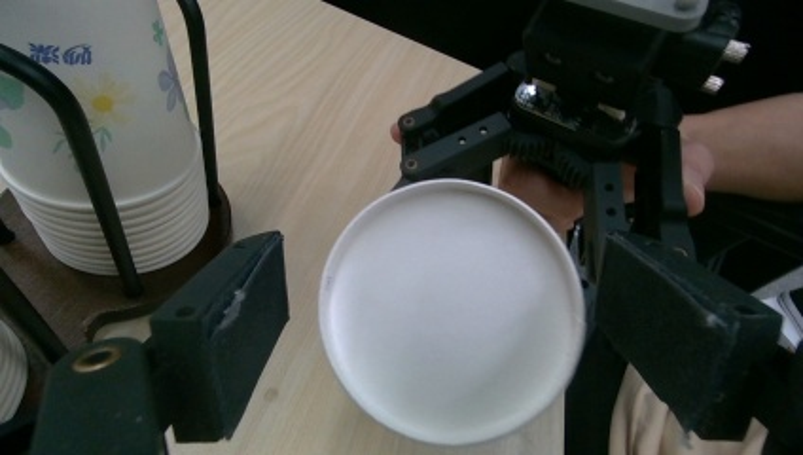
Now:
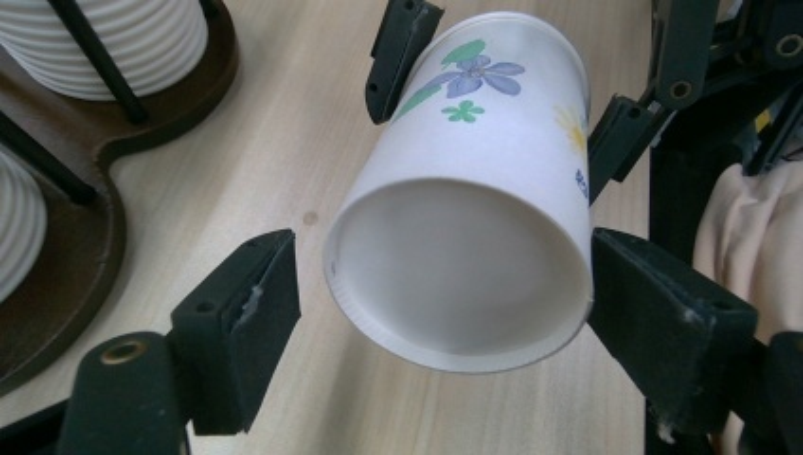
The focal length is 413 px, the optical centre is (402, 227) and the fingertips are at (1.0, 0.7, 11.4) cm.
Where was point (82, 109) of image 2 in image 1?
[87, 282]
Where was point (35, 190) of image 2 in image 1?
[22, 359]
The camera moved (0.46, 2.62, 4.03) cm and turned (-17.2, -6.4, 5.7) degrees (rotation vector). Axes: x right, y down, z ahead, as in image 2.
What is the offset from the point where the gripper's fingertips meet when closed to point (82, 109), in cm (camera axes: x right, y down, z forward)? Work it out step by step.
Same point in image 1: (87, 282)
Lens distortion: small
Without the rotation = (87, 282) rotated by (17.2, 6.4, -5.7) degrees = (156, 184)
Parallax in y = 184 - 109 = 75 px
Pixels from centre = 184 - 227 = -43 px
Depth = (focal length * move down - pixels from centre * move ahead) / parallax = (413 * 2.62 - (-43) * 4.03) / 75 = (1082.06 - (-173.29)) / 75 = 1255.35 / 75 = 16.7 cm
Right of the camera ≈ -13.1 cm
Down from the camera ≈ -4.9 cm
Offset = (right, down, depth) - fingertips = (-13.1, -4.9, 16.7) - (1.0, 0.7, 11.4) = (-14.1, -5.6, 5.3) cm
If I closed now, would that point be between the fingertips? no
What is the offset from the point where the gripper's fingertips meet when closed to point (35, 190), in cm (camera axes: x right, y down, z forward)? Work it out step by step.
Same point in image 1: (22, 359)
Lens distortion: small
Without the rotation = (22, 359) rotated by (17.2, 6.4, -5.7) degrees = (124, 255)
Parallax in x = 124 - 35 = 89 px
Pixels from centre = 124 - 402 = -278 px
Depth = (focal length * move right - pixels from centre * move ahead) / parallax = (413 * 0.46 - (-278) * 4.03) / 89 = (189.98 - (-1120.34)) / 89 = 1310.32 / 89 = 14.7 cm
Right of the camera = (x - centre x) * depth / focal length = (35 - 402) * 14.7 / 413 = -13.1 cm
Down from the camera = (y - centre y) * depth / focal length = (190 - 227) * 14.7 / 413 = -1.3 cm
Offset = (right, down, depth) - fingertips = (-13.1, -1.3, 14.7) - (1.0, 0.7, 11.4) = (-14.1, -2.0, 3.3) cm
If I closed now, would that point be between the fingertips? no
